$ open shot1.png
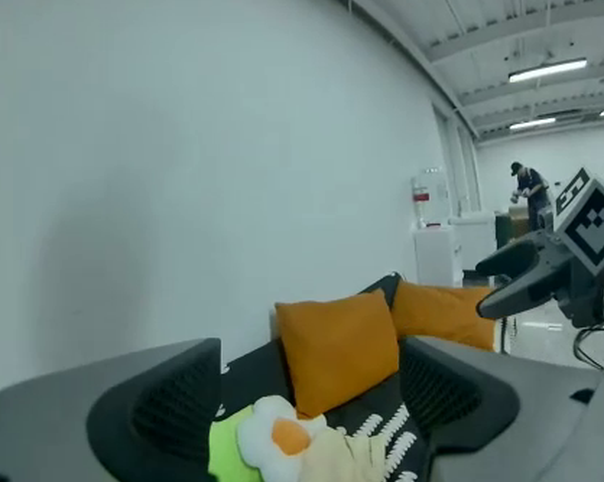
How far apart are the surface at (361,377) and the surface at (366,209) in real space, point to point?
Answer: About 0.936 m, straight-line.
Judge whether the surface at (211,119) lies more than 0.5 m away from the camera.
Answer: yes
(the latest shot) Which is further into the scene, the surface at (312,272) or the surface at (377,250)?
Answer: I think the surface at (377,250).
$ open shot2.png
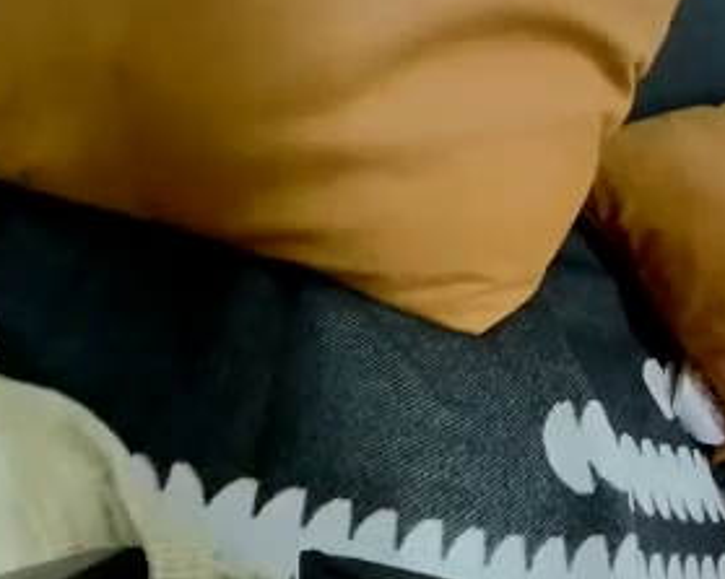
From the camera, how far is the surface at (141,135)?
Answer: 0.158 m from the camera.
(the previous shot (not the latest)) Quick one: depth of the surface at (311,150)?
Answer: That's 1.064 m.
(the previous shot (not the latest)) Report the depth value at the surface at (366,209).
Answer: 1.319 m, roughly.
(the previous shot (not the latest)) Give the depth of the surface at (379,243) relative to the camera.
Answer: It's roughly 1.387 m from the lens.
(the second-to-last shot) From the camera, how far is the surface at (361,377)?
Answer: Roughly 0.761 m.
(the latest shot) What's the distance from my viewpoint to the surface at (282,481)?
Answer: Estimated at 0.138 m.
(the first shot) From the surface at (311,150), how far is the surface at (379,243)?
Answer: Close to 0.740 m.
